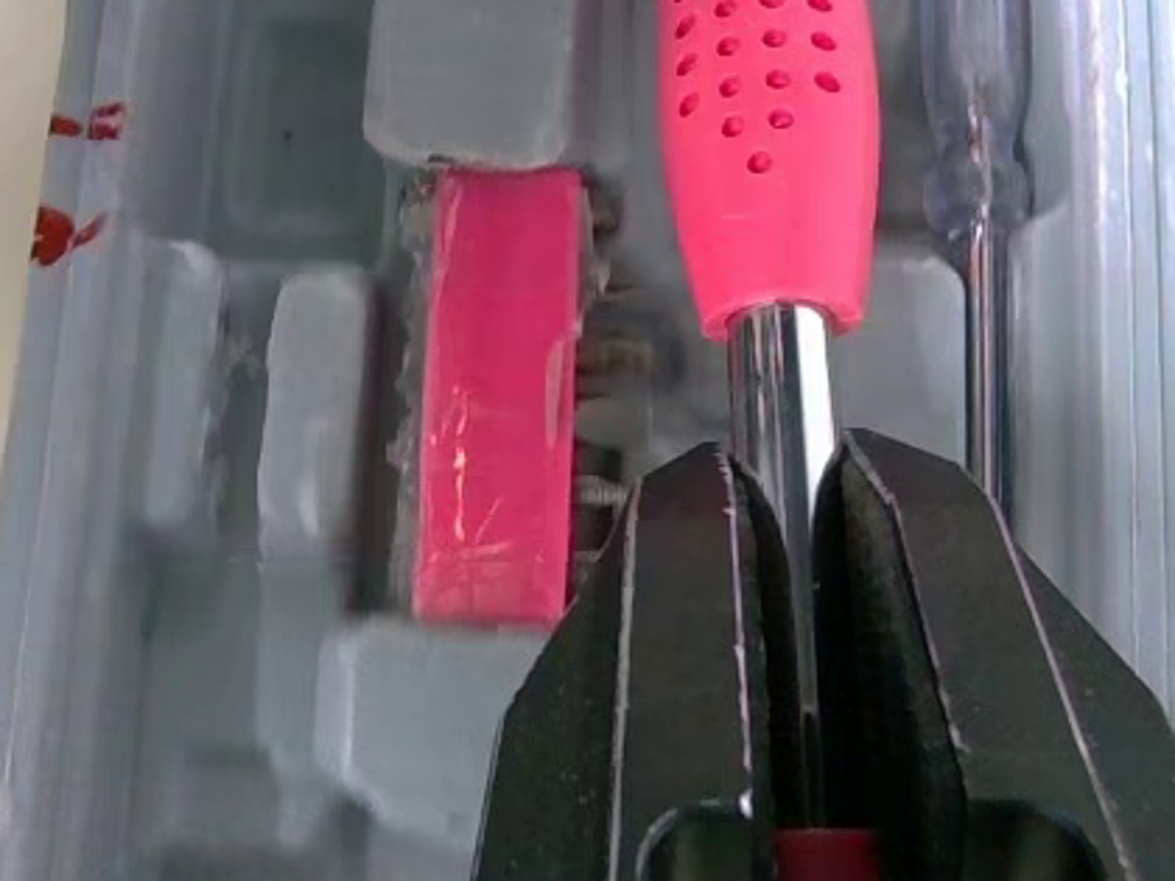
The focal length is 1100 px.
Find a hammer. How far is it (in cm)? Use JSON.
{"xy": [762, 20], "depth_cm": 10.7}
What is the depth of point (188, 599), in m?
0.115
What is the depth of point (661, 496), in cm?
8.1
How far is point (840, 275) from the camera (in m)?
0.099
